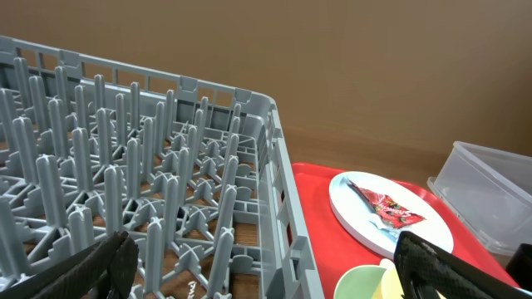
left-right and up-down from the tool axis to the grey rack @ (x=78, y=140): Left: 18.6 cm and down: 3.6 cm.
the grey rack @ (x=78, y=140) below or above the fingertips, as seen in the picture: Above.
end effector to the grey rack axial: 17.1 cm.
